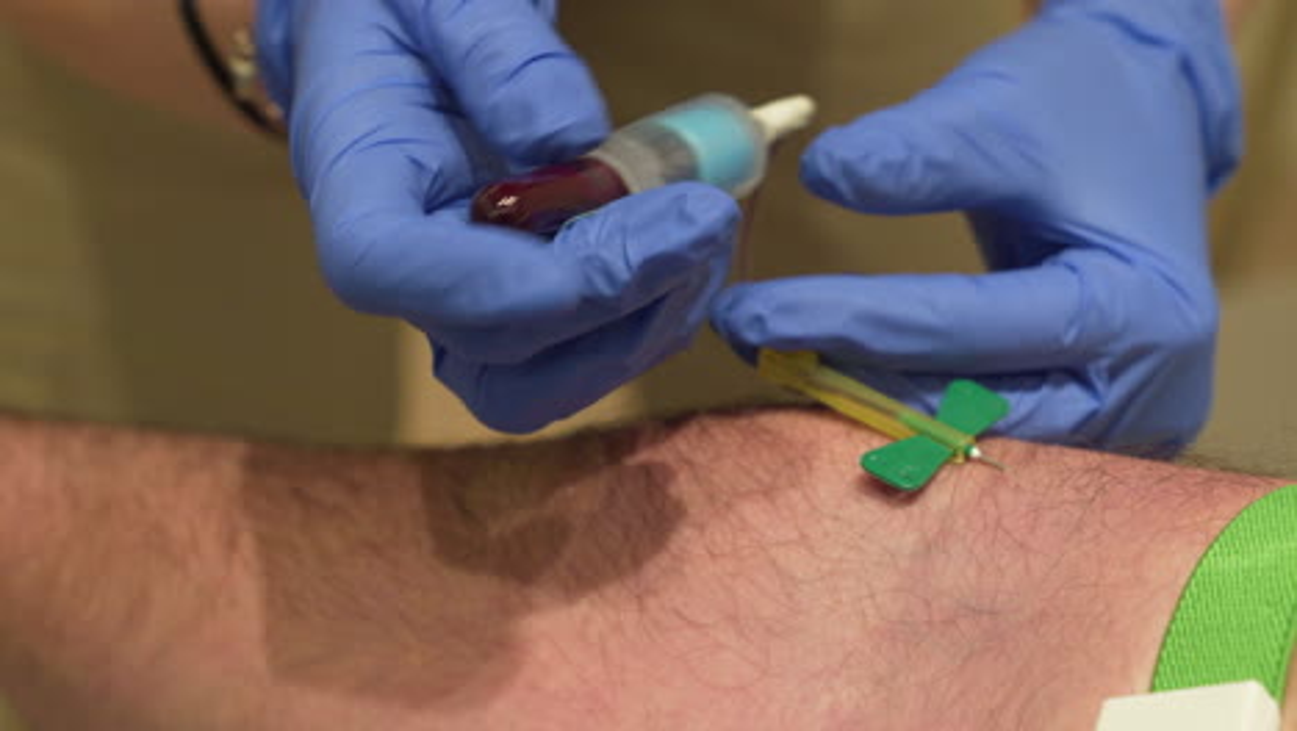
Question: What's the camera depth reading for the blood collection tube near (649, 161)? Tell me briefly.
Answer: About 0.351 m from the camera.

